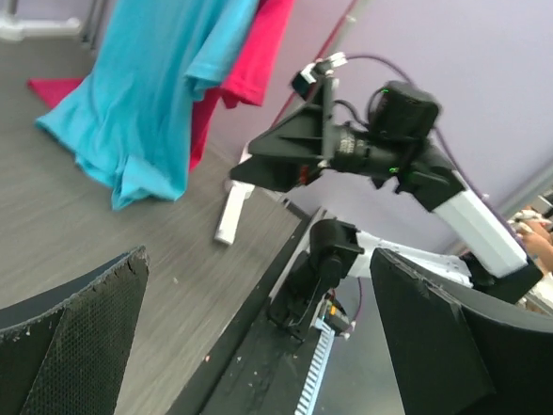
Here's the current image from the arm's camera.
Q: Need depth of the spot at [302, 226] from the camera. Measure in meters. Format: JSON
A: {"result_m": 0.822}
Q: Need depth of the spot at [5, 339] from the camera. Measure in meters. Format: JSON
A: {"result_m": 0.066}
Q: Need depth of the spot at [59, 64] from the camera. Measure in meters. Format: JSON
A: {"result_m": 0.751}
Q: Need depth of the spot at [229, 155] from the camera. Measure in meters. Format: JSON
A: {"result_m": 0.875}
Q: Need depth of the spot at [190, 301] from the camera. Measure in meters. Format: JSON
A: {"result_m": 0.508}
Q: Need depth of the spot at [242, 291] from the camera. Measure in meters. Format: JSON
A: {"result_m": 0.576}
